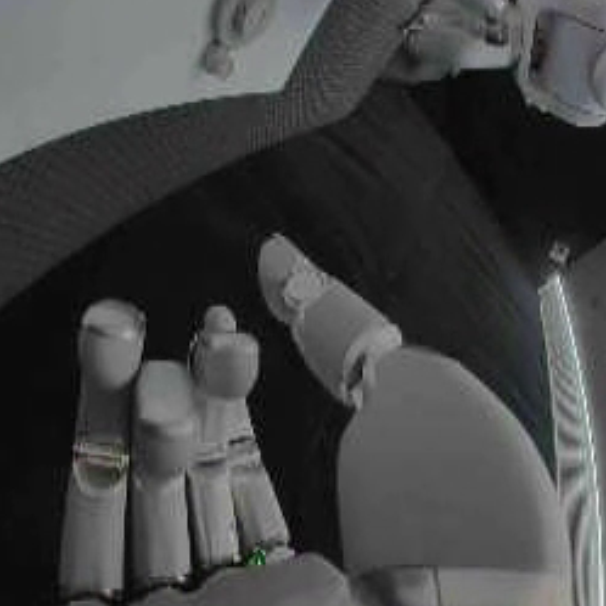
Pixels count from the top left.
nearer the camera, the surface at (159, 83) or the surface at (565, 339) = surface at (159, 83)
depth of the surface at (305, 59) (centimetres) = 38
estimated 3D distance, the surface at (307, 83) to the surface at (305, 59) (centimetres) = 6
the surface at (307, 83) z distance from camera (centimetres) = 44
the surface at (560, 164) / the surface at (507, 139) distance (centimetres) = 54
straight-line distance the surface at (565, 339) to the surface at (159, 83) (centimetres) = 320
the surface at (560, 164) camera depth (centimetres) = 236
